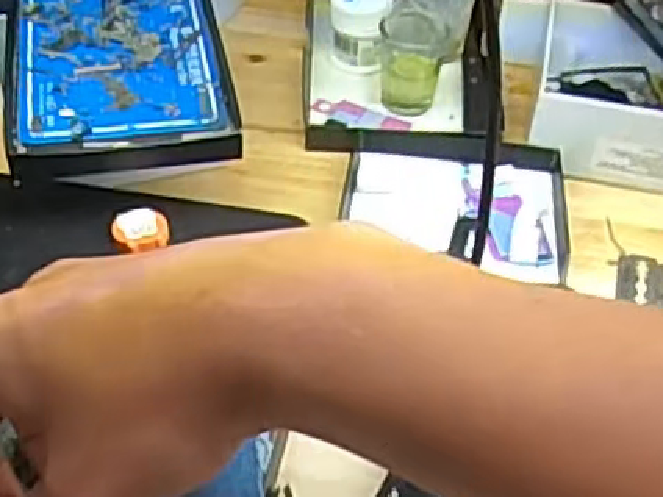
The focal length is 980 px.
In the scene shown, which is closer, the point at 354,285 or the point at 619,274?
the point at 354,285

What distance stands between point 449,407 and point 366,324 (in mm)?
25

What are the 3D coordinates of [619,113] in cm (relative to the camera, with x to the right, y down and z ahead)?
(13.8, -6.5, 46.9)

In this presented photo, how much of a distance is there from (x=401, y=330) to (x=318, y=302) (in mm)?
20

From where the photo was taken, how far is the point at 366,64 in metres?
0.54

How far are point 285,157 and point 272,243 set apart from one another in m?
0.27

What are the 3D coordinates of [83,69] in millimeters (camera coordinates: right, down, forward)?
(-113, -82, 447)

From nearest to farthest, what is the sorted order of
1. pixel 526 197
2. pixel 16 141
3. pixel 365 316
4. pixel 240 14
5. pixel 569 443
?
1. pixel 569 443
2. pixel 365 316
3. pixel 16 141
4. pixel 526 197
5. pixel 240 14

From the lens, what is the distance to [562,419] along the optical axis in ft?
0.60

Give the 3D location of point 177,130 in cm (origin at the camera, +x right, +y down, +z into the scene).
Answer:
(-6.7, -5.2, 42.7)

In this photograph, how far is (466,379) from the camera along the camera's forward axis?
0.19 meters

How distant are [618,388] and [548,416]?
1.4cm

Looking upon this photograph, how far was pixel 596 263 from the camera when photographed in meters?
0.45

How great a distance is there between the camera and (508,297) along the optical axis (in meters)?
0.21

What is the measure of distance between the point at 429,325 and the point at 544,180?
0.30 metres

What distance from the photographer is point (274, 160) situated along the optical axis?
1.611 feet

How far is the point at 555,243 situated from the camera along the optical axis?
452 mm

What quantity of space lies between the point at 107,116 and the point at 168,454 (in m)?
0.23

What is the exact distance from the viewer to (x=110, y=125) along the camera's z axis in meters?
0.42

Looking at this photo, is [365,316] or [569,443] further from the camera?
[365,316]

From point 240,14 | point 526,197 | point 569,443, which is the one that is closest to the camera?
point 569,443

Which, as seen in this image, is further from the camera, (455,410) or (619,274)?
(619,274)

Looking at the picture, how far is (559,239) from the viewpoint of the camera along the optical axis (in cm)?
45.2
